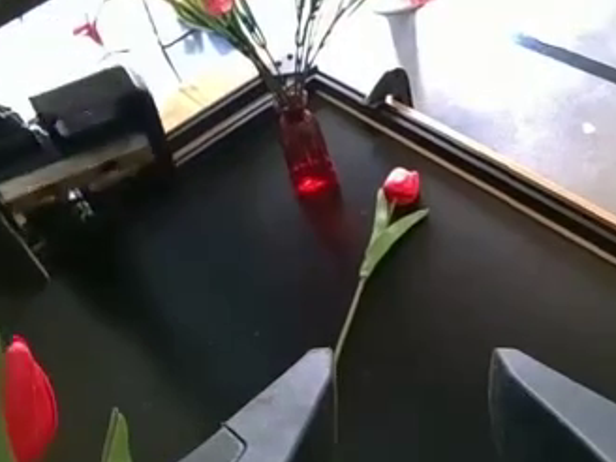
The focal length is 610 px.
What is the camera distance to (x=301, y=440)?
0.070 metres

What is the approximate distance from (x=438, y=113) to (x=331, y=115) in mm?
1411

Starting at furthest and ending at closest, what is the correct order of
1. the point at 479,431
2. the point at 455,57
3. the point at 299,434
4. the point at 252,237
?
1. the point at 455,57
2. the point at 252,237
3. the point at 479,431
4. the point at 299,434

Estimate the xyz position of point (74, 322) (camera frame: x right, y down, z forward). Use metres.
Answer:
(-0.244, 0.097, 0.663)

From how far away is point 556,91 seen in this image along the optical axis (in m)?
2.062

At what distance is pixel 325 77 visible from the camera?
83.5 cm

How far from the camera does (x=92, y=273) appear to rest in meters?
0.708

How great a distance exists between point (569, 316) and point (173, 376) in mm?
371

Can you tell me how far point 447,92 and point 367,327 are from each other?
1.789 metres

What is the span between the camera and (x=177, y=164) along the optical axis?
0.787 meters

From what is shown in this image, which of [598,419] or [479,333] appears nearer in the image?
[598,419]

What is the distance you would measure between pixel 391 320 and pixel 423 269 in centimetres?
6.7

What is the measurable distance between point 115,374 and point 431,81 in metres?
1.911

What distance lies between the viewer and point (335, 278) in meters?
0.618

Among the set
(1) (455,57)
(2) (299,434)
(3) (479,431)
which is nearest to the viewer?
(2) (299,434)

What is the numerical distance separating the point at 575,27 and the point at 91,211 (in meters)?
2.141

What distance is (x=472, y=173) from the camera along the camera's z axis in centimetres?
66.9

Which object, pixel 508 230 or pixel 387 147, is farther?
pixel 387 147

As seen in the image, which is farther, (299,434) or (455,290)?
(455,290)

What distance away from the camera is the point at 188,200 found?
0.757 meters

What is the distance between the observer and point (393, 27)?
2580 mm

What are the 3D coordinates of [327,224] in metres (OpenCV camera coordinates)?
(0.024, -0.007, 0.673)

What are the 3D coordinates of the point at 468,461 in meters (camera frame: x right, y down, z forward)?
(0.127, 0.181, 0.459)
